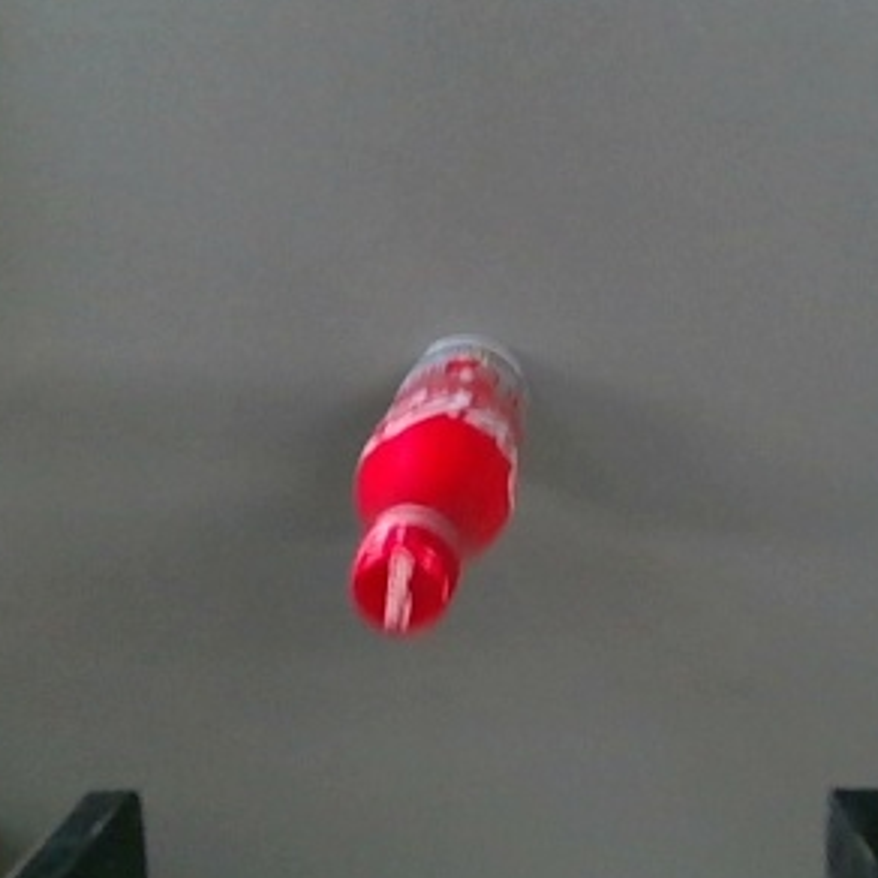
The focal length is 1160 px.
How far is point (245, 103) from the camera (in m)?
0.441
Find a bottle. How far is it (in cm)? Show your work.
Position in the image: (434, 485)
Edges: (356, 476), (511, 494)
Size in the image = sqrt((511 - 356)^2 + (494 - 476)^2) = 156 px
Real size: about 4.6 cm
Depth = focal length * real size / size in the image = 1160 * 4.6 / 156 = 34.2 cm
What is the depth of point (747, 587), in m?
0.488
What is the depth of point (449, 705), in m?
0.506
